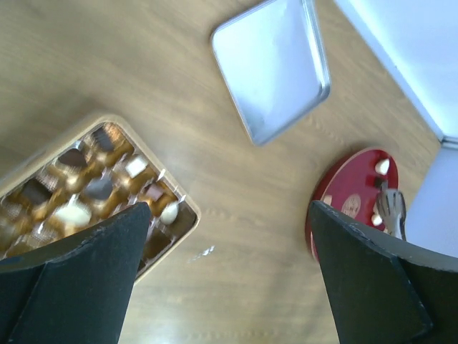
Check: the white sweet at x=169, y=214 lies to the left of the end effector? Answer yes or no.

Yes

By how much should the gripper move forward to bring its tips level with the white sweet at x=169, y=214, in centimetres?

About 11.8 cm

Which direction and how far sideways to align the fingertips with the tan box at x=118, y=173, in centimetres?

Left: 13.1 cm

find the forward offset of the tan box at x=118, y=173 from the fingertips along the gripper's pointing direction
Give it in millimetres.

About 129 mm

